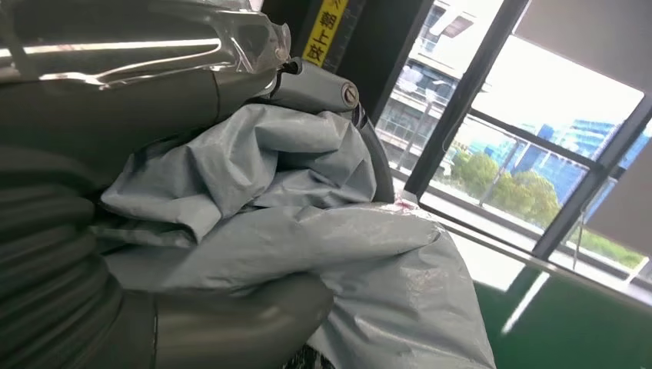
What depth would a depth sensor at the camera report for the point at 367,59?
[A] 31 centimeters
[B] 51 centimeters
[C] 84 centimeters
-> [A]
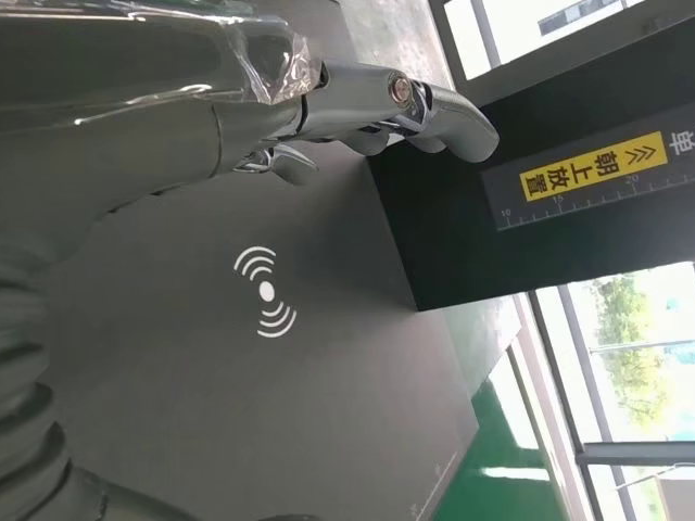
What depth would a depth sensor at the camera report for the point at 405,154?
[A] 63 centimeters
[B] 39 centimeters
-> [B]
